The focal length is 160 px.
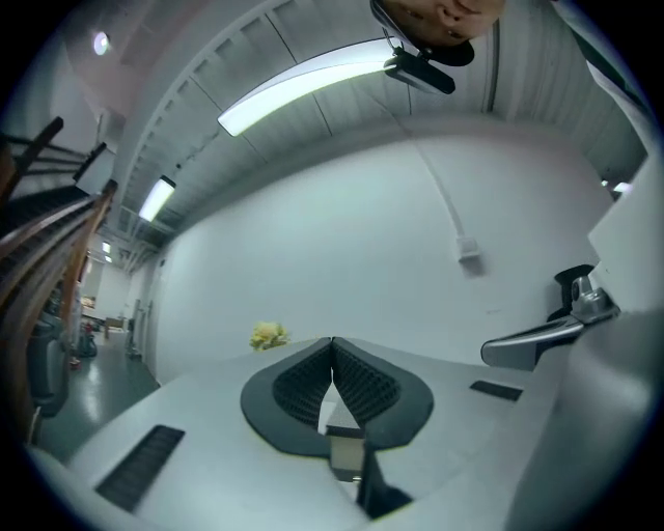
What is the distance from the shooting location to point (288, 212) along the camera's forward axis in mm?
1027

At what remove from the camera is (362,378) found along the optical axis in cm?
7.2

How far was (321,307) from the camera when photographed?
0.705 metres

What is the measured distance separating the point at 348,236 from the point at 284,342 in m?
0.562

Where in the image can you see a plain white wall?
[363,240]

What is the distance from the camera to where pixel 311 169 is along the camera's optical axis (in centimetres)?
111.9

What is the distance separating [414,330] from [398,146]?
3.722 feet

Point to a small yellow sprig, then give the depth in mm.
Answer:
(269,335), 473 mm

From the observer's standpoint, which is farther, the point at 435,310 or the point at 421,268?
the point at 421,268

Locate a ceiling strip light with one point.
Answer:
[302, 89]

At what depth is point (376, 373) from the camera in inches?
2.53

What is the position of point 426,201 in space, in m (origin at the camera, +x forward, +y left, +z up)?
(0.689, -0.480, 0.308)

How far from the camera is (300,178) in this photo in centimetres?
112.9

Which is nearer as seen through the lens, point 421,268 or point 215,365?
point 421,268

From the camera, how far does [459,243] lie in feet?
1.730

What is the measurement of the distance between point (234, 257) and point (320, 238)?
72.3 centimetres

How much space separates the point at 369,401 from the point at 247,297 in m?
1.006

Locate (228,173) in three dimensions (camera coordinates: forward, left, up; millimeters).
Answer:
(1549, 1249, 1083)

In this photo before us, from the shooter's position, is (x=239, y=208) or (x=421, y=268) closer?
(x=421, y=268)

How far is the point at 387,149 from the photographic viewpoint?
0.914m
